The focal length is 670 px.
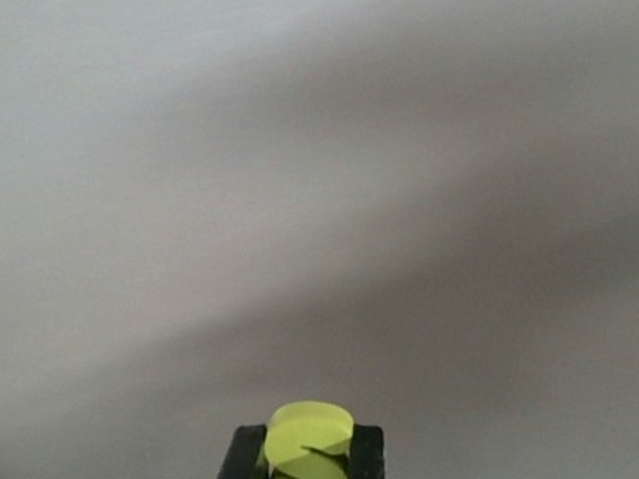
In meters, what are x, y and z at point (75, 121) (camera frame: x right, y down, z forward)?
(-0.076, -0.037, 0.212)

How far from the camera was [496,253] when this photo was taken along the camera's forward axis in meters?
0.219

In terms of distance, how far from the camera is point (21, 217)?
0.731 ft

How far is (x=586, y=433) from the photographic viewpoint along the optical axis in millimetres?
239

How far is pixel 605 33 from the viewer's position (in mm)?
194

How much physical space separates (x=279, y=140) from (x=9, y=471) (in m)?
0.162

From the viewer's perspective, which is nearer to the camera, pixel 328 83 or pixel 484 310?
pixel 328 83

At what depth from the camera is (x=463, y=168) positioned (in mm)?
210

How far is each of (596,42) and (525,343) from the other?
101mm

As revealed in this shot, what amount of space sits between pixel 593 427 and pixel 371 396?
0.265 feet

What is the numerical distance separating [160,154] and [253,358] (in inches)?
3.03

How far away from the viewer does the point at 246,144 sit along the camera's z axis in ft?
0.692

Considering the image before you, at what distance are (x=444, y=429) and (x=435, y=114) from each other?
0.113m

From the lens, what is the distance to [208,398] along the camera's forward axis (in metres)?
0.242

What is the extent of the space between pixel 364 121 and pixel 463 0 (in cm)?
4.6

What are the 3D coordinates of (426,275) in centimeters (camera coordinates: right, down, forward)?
(3.6, 1.2, 22.2)

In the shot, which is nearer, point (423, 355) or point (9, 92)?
point (9, 92)

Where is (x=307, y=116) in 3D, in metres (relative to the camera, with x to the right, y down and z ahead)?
(-0.004, -0.038, 0.207)

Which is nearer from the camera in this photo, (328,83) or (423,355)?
(328,83)

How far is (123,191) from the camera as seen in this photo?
0.716 ft

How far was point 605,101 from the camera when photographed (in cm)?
20.1
